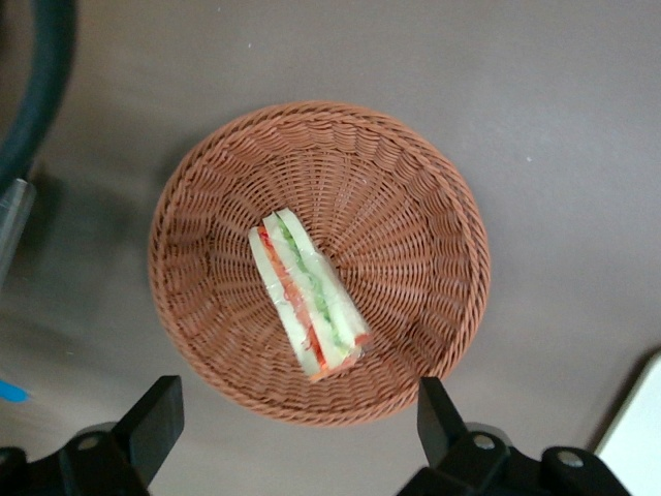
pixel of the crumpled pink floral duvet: not in the image
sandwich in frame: yes
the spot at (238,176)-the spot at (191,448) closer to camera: spot at (238,176)
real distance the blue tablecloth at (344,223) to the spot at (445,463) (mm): no blue tablecloth in view
